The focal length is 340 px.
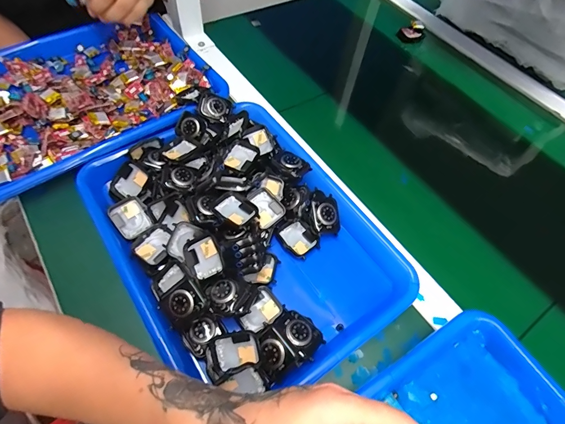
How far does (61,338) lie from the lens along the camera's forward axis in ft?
0.864

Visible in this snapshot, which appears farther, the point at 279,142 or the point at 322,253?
the point at 279,142

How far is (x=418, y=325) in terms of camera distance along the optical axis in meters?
0.357

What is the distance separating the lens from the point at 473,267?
1.077 meters

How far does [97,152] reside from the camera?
0.402 metres

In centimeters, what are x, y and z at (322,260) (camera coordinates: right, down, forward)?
(4.4, 5.4, 38.1)

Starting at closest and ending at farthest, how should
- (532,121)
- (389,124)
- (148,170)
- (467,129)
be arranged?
(148,170) → (532,121) → (467,129) → (389,124)

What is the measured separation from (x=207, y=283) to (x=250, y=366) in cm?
8.8

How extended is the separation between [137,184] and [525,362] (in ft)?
1.443

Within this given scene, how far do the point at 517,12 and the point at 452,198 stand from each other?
0.595 metres

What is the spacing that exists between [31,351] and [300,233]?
0.263 m

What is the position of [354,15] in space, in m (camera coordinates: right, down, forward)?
(0.161, -0.440, 0.770)

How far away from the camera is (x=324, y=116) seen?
3.243ft

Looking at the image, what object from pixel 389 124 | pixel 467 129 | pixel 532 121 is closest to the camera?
pixel 532 121

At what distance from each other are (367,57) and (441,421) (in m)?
0.803

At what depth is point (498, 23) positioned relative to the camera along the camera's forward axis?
1.899ft

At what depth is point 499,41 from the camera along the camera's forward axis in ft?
2.020

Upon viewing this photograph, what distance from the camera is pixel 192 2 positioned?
1.783 feet

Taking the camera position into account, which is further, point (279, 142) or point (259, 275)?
point (279, 142)

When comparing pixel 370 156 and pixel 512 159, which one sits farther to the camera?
pixel 370 156

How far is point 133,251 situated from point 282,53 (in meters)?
0.610

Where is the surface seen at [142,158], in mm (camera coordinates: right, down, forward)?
(-162, -62, 398)

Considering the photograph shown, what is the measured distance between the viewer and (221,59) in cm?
59.0
